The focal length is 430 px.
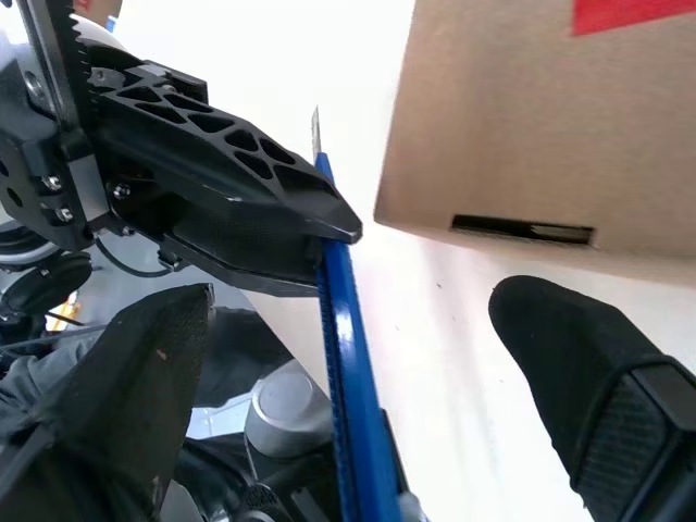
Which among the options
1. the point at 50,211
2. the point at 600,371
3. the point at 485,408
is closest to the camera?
the point at 600,371

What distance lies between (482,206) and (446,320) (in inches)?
3.56

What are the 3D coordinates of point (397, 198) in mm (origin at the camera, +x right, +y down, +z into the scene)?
(18, -20, 140)

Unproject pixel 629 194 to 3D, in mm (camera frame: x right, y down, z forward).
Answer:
(63, -15, 94)

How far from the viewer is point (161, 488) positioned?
0.230ft

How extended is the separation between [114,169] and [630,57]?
137 millimetres

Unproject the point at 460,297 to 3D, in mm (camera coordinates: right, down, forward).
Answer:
(54, 17, 195)

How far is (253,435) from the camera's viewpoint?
45.3 cm

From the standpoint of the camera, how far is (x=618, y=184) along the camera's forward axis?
9.5cm

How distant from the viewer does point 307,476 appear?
0.403 meters

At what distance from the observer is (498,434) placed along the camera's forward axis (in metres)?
0.176

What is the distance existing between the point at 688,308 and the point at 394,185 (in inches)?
3.98

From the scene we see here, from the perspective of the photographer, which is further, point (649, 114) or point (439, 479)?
point (439, 479)

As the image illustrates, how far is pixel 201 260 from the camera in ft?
0.436

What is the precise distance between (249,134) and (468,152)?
62 mm

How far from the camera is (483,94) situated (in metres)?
0.120

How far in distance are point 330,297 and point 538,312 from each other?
46mm

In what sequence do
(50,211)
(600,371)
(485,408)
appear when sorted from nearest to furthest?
(600,371)
(50,211)
(485,408)

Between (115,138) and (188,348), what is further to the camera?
(115,138)

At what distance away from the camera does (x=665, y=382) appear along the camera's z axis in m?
0.059

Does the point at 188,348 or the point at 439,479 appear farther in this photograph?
the point at 439,479

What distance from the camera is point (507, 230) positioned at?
0.385ft

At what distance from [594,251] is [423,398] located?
4.98 inches
